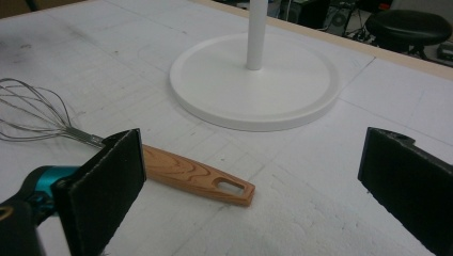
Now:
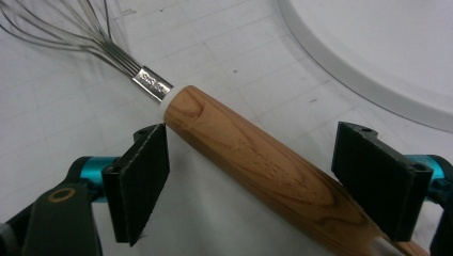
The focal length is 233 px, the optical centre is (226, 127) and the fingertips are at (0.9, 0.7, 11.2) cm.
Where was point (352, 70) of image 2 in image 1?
[209, 114]
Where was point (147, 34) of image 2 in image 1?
[94, 122]
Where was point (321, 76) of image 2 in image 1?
[196, 121]
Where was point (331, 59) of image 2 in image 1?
[199, 111]
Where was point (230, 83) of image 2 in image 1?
[146, 136]
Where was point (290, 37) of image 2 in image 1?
[179, 106]
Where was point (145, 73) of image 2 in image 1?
[94, 140]
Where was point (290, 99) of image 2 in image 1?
[180, 136]
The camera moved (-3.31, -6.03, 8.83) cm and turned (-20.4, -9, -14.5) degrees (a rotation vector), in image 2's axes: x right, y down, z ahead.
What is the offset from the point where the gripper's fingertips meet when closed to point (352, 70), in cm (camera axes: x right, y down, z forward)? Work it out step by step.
Match in image 1: (209, 114)
Lens distortion: small
Corrected for the turn = (209, 114) rotated by (20.4, 9, 14.5) degrees = (261, 26)
Shift in x = 261 - 352 = -91 px
Pixels from centre = 261 - 226 = 35 px
Depth = (focal length * move right - pixels from centre * move ahead) / shift = (233 * (-3.31) - 35 * 8.83) / (-91) = (-771.23 - 309.05) / (-91) = -1080.28 / (-91) = 11.9 cm
Right of the camera = (x - centre x) * depth / focal length = (352 - 226) * 11.9 / 233 = 6.4 cm
Down from the camera = (y - centre y) * depth / focal length = (70 - 127) * 11.9 / 233 = -2.9 cm
Offset = (right, down, depth) - fingertips = (6.4, -2.9, 11.9) - (0.9, 0.7, 11.2) = (5.5, -3.6, 0.7) cm
Between the fingers? no
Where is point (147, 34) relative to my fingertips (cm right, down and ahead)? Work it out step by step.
Match in image 1: (94, 122)
Lens distortion: small
Corrected for the turn = (94, 122) rotated by (20.4, 9, 14.5) degrees = (145, 9)
Shift in y = 9 - 34 = -25 px
Pixels from centre = 9 - 127 = -118 px
Depth = (focal length * move down - pixels from centre * move ahead) / shift = (233 * (-6.03) - (-118) * 8.83) / (-25) = (-1404.99 - (-1041.94)) / (-25) = -363.05 / (-25) = 14.5 cm
Right of the camera = (x - centre x) * depth / focal length = (147 - 226) * 14.5 / 233 = -4.9 cm
Down from the camera = (y - centre y) * depth / focal length = (34 - 127) * 14.5 / 233 = -5.8 cm
Offset = (right, down, depth) - fingertips = (-4.9, -5.8, 14.5) - (0.9, 0.7, 11.2) = (-5.8, -6.5, 3.3) cm
Between the fingers? no
